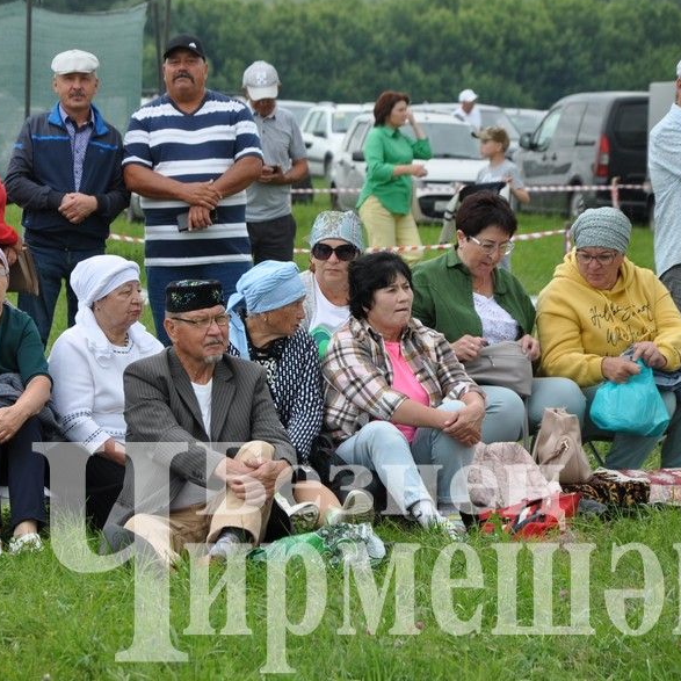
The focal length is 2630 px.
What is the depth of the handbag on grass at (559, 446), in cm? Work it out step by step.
Endpoints: (548, 408), (568, 485)
Actual span ~ 35.3 cm
Span in the image = sqrt((568 - 548)**2 + (485 - 408)**2) = 80 px
Distance = focal length * actual span / span in the image = 2630 * 35.3 / 80 = 1160.5 cm
